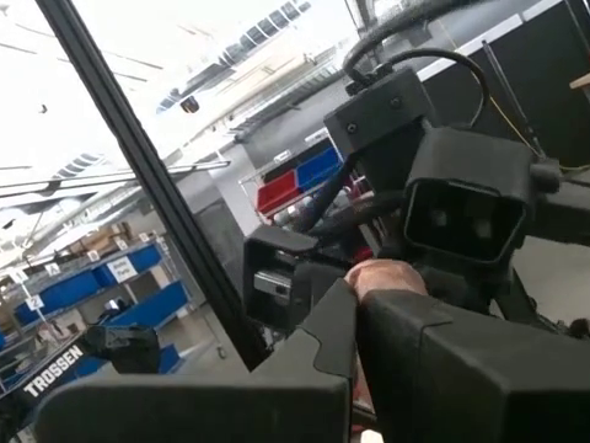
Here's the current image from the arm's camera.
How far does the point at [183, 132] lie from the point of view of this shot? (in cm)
~484.3 centimetres
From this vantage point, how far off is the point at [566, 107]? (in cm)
~373.7 centimetres
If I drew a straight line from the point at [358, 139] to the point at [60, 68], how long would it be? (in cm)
~387.4 centimetres
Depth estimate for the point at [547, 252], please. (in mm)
~2918 millimetres
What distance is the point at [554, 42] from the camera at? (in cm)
~371.9 centimetres
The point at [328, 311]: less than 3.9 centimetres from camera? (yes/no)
no
